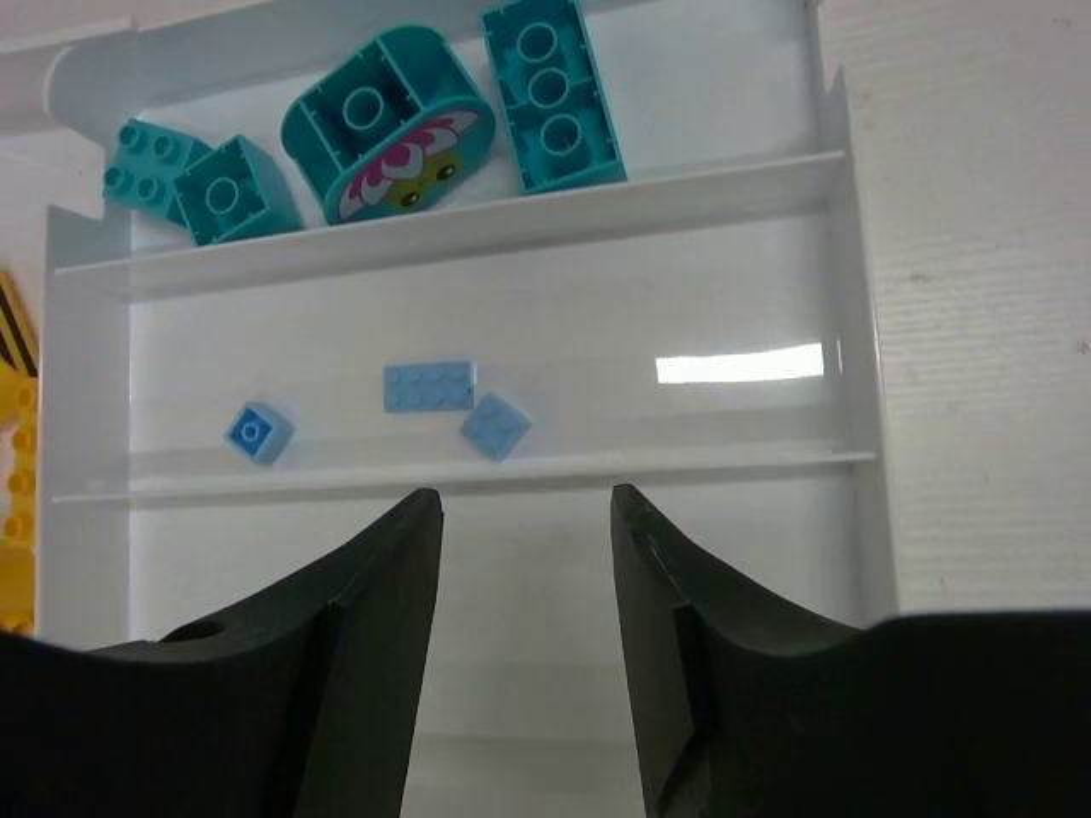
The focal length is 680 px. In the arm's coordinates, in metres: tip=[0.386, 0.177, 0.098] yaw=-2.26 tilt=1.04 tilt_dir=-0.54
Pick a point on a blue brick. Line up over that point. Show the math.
Blue brick: pixel (495, 426)
Where the gripper would land: (587, 503)
Offset right in the picture ≈ -0.027 m
Offset up in the picture ≈ 0.025 m
Picture right, in the arm's axes = (cos(yaw), sin(yaw)) = (cos(-2.26), sin(-2.26)) = (-0.636, -0.772)
Picture up, in the arm's axes = (-sin(yaw), cos(yaw)) = (0.772, -0.636)
Move = offset right × picture right + offset up × picture up = -0.027 × (-0.636, -0.772) + 0.025 × (0.772, -0.636) = (0.036, 0.005) m
Target = tip + move = (0.386, 0.177) + (0.036, 0.005) = (0.422, 0.182) m
Length of the move = √(0.036² + 0.005²) = 0.036 m
Lined up before the move (within 0.02 m)? 0.036 ≥ 0.02, so no
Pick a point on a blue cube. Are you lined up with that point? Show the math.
Blue cube: pixel (259, 433)
Where the gripper would land: (587, 503)
Offset right in the picture ≈ -0.112 m
Offset up in the picture ≈ 0.026 m
Picture right, in the arm's axes = (cos(yaw), sin(yaw)) = (cos(-2.26), sin(-2.26)) = (-0.636, -0.772)
Picture up, in the arm's axes = (-sin(yaw), cos(yaw)) = (0.772, -0.636)
Move = offset right × picture right + offset up × picture up = -0.112 × (-0.636, -0.772) + 0.026 × (0.772, -0.636) = (0.091, 0.070) m
Target = tip + move = (0.386, 0.177) + (0.091, 0.070) = (0.477, 0.247) m
Length of the move = √(0.091² + 0.070²) = 0.115 m
Lined up (within 0.02 m)? 0.115 ≥ 0.02, so no
